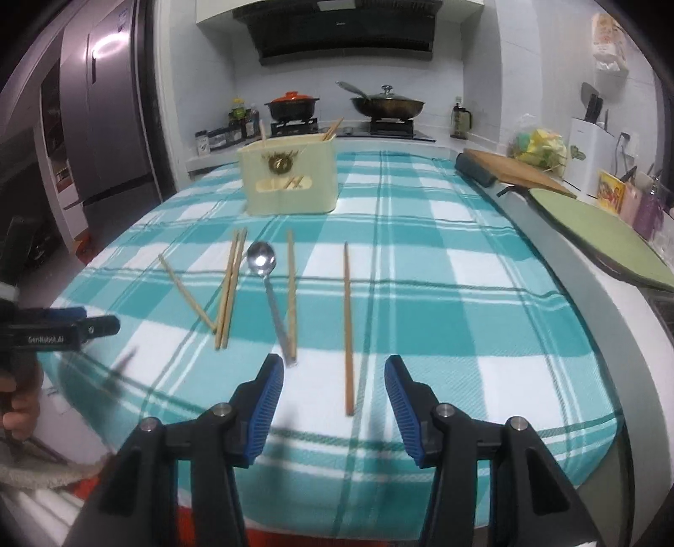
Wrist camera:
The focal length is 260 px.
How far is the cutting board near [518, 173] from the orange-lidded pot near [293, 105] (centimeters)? 90.0 cm
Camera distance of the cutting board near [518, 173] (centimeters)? 40.2 cm
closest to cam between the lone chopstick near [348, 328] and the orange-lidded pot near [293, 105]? the lone chopstick
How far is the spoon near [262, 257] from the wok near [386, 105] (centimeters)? 87.9 cm
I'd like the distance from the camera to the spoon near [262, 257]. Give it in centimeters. 29.5 cm
